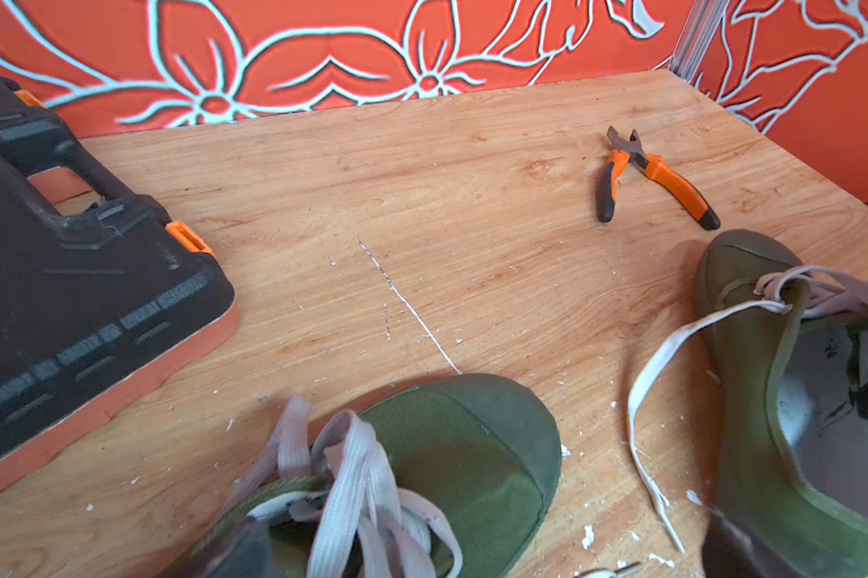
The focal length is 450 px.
### side-to-side offset of the shoe at (813,466) from fingertips
(in cm) Count right as positive.
17.5

### gripper pushed 23 centimeters where it points... still short of the shoe at (813,466)? Yes or no?
no

